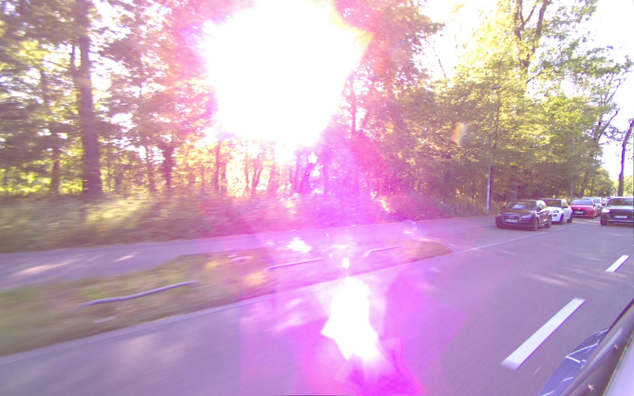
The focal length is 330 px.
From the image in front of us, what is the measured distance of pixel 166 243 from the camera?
848 cm

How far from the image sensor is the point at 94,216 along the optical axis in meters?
8.52

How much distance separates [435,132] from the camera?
2116cm

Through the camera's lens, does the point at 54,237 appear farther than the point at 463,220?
No

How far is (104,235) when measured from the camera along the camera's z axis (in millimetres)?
8062

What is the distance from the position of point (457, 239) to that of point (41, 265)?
1107 cm

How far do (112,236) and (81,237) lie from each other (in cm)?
63

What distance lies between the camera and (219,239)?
9257 mm

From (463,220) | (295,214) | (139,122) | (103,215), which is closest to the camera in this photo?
(103,215)

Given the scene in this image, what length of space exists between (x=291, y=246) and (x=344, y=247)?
1426mm

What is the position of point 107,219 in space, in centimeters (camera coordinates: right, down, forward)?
(-526, 63, 841)

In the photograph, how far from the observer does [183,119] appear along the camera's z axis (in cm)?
1622

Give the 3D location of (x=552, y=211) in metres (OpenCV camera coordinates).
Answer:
(13.73, 0.93, 18.73)

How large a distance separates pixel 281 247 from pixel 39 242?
541cm

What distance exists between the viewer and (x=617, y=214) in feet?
59.0

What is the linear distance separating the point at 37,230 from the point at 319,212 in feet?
28.1

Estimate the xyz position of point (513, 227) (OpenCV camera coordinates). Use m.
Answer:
(9.69, 1.53, 15.84)

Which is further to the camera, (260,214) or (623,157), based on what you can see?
(623,157)

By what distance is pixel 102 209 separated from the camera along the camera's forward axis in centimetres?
864

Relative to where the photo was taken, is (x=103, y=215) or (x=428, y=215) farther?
(x=428, y=215)

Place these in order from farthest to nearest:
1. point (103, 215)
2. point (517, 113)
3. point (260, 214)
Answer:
point (517, 113) > point (260, 214) > point (103, 215)

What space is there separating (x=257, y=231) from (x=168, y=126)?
784 centimetres

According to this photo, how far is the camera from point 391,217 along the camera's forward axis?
15.5 metres
